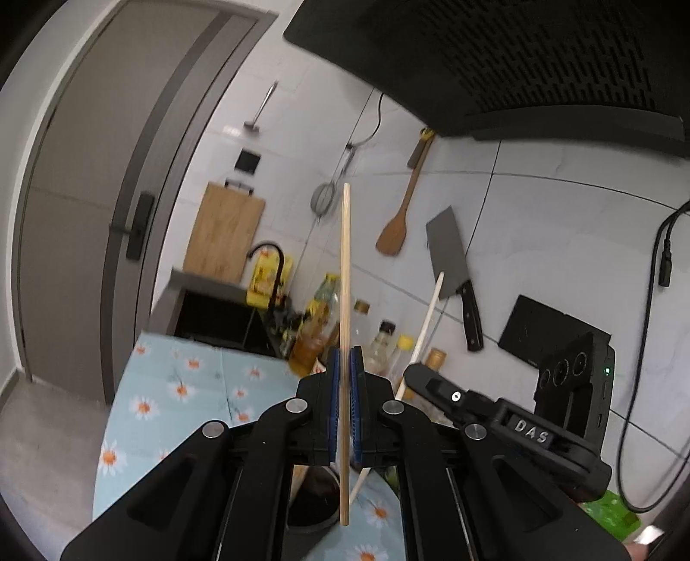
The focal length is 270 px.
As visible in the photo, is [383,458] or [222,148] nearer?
[383,458]

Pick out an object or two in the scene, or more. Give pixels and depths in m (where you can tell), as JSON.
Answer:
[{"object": "dark holder", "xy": [312, 505], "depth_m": 0.203}, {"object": "upright wooden chopstick", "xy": [345, 268]}]

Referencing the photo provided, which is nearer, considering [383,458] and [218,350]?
[383,458]

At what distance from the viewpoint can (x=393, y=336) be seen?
1.886 feet

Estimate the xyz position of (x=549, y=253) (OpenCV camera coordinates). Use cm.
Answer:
(31.5, -5.5, 32.4)

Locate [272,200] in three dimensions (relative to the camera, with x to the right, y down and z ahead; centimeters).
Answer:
(-30.7, -36.6, 103.0)

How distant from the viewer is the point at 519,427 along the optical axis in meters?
0.106

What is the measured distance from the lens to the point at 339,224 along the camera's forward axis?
93.7 centimetres

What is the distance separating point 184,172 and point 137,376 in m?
0.808

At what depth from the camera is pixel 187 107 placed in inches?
29.20

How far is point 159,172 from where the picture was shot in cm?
78.9

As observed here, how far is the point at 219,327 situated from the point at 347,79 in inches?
49.40

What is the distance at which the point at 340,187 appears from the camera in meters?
1.015

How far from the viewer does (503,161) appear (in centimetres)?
41.8

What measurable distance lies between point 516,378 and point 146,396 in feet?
2.033

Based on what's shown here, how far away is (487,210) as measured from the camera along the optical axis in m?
0.442

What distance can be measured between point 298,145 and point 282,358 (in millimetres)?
844
